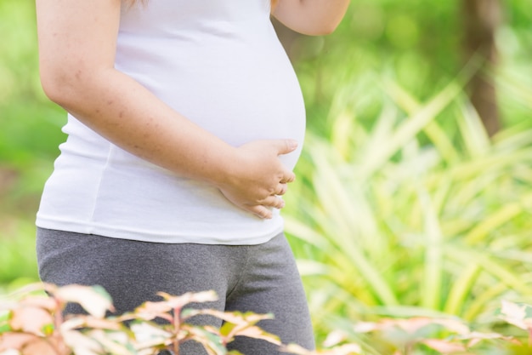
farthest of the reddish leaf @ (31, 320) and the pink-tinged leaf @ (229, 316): the pink-tinged leaf
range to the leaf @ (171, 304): 1.3 meters
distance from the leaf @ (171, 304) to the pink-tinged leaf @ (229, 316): 0.1 meters
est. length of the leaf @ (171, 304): 0.1 meters
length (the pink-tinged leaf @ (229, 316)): 0.1 meters
